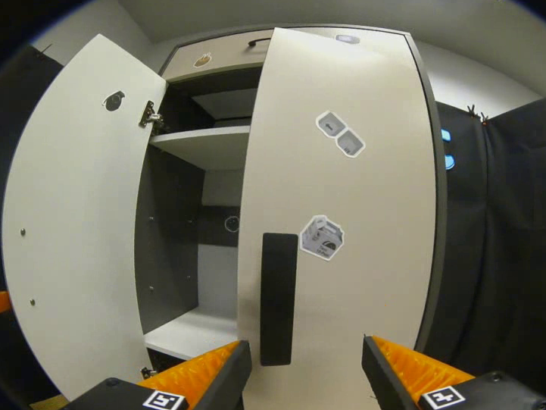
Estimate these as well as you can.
Tell me if the spot at [318, 129] is beyond 700 millimetres from the camera.
(A) No (B) Yes
Answer: A
What distance separates the spot at [214, 241] from the spot at [351, 73]?
(A) 193 millimetres (B) 333 millimetres (C) 575 millimetres (D) 112 millimetres
Answer: C
distance from the spot at [133, 258] to the spot at [318, 129]?
(A) 89 millimetres (B) 390 millimetres (C) 186 millimetres (D) 43 millimetres
Answer: B
The spot at [164, 261] or the spot at [214, 241]: which one is farther away from the camera?
(A) the spot at [214, 241] (B) the spot at [164, 261]
Answer: A
Give the range difference of the spot at [457, 255] relative to the spot at [151, 289].
(A) 553 millimetres (B) 344 millimetres
Answer: B
